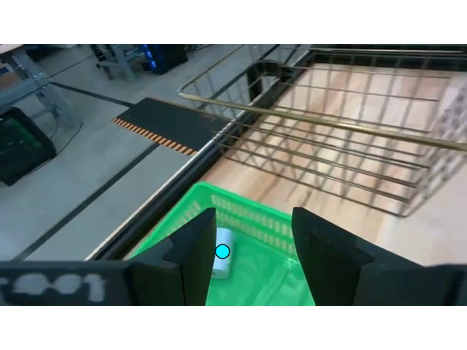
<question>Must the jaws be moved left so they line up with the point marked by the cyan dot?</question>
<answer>yes</answer>
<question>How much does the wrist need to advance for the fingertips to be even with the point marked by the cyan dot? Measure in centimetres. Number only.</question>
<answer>8.7</answer>
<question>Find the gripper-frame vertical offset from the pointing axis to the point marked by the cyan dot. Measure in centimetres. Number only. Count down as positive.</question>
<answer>8.5</answer>
